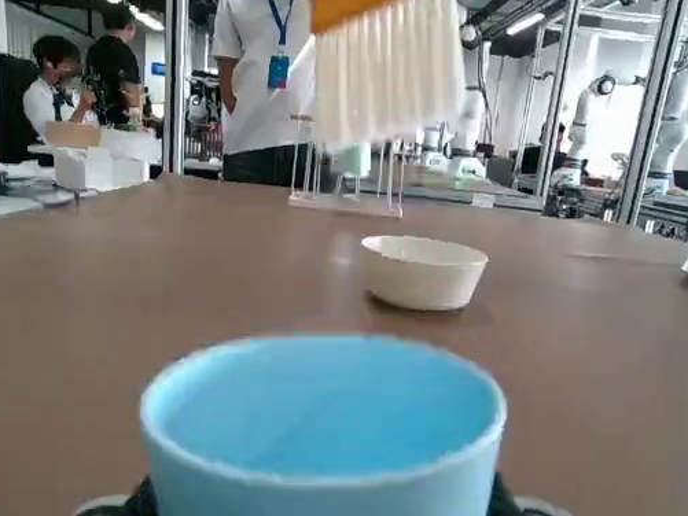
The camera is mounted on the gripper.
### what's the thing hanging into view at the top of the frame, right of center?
It's a brush with pale bristles, pointing down.

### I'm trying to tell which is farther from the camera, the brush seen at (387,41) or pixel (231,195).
pixel (231,195)

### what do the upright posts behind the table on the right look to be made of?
metal, maybe aluminum

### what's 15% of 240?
36

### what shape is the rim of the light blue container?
round

